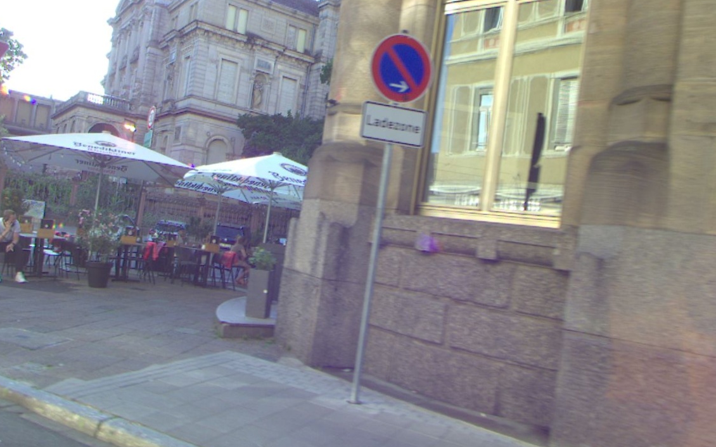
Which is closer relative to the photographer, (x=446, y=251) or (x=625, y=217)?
(x=625, y=217)

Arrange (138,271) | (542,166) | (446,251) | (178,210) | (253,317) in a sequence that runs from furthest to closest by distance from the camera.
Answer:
(178,210) → (138,271) → (542,166) → (253,317) → (446,251)

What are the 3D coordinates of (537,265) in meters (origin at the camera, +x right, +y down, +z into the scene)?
(1.60, 0.36, 5.80)

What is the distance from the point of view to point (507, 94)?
6553mm

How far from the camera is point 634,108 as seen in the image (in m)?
5.28

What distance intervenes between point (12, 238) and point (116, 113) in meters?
36.8

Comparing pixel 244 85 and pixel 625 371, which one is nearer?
pixel 625 371

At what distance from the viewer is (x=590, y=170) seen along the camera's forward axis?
572 centimetres

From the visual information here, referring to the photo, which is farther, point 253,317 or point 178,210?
point 178,210

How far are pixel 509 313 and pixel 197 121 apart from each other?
36.9 meters

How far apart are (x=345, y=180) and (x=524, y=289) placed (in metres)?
2.25

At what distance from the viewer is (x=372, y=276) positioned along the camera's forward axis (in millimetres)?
6972

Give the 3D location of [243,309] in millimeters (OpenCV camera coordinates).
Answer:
(-1630, 1182, 8773)

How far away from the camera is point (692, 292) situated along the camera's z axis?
4.80 m

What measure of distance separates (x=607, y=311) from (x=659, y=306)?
350mm

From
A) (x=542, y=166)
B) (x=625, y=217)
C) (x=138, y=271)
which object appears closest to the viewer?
(x=625, y=217)

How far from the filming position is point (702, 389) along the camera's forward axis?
184 inches

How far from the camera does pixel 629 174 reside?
502 centimetres

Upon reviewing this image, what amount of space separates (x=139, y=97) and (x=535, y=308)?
4488 cm

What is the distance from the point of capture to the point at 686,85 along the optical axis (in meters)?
4.92

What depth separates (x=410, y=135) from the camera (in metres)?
5.56

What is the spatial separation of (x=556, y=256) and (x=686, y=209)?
1.12 m

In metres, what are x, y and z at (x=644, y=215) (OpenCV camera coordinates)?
(2.17, -0.06, 4.96)
